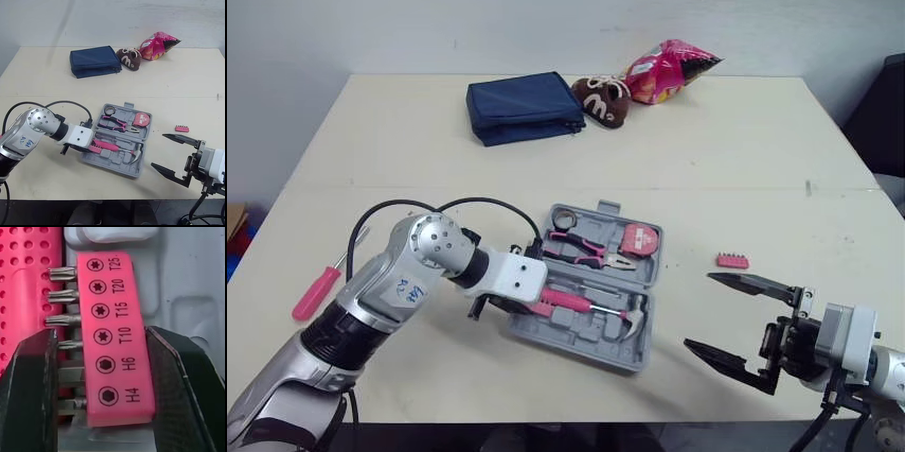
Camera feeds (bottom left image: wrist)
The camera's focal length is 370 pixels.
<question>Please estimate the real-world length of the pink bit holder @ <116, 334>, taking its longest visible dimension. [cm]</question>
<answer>4.9 cm</answer>
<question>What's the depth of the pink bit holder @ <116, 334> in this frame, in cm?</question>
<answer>9.7 cm</answer>
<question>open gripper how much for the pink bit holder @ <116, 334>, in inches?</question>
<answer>0.7 in</answer>
